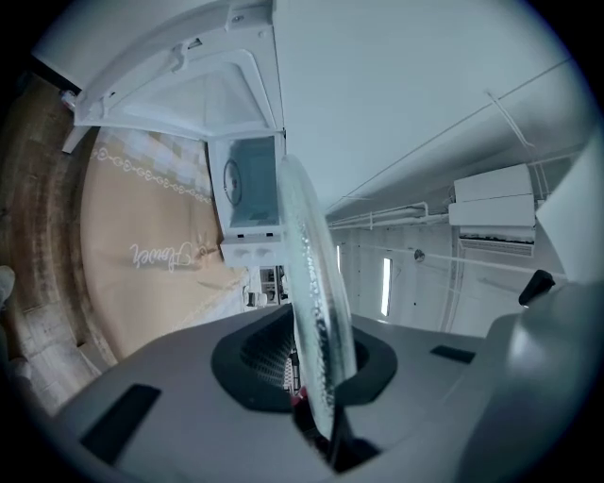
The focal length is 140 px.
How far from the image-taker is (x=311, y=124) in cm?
80.9

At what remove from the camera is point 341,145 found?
1.071m

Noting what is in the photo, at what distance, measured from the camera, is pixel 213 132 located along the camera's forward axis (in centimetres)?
27.2

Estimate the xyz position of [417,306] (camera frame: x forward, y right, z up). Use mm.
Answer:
(2397, 2454, -1443)

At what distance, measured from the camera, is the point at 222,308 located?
41.9 centimetres

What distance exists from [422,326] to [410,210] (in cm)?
245.6

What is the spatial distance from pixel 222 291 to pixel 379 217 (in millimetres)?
3013

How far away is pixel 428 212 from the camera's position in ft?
5.001

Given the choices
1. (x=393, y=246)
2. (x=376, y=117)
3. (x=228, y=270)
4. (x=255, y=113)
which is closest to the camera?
(x=255, y=113)

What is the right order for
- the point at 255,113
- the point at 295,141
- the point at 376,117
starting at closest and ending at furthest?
the point at 255,113
the point at 376,117
the point at 295,141

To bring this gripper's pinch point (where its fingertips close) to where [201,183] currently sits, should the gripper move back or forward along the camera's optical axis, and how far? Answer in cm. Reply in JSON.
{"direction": "forward", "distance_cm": 22.2}

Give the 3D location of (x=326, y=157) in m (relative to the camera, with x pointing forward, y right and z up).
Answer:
(1.279, 0.228, 0.805)

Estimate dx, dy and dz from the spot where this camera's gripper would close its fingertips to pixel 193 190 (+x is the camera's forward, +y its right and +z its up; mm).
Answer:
(192, -286, 178)

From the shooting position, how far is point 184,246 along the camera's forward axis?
0.270 m

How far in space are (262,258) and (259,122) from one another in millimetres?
390

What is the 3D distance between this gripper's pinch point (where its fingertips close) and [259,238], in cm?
38.4

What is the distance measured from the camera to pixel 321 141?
1.022 meters

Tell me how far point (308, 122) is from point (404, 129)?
0.692 m

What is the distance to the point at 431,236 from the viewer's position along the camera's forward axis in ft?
7.236

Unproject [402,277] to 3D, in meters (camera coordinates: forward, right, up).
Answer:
(2.933, 2.372, -0.930)

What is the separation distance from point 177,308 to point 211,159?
392 mm

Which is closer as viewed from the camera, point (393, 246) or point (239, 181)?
point (239, 181)

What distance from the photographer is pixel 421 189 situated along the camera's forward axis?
1987 millimetres

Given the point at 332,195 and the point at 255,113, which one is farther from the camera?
the point at 332,195

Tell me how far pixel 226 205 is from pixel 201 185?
0.348ft

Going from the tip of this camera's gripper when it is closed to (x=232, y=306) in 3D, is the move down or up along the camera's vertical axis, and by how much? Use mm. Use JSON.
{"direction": "down", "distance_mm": 214}
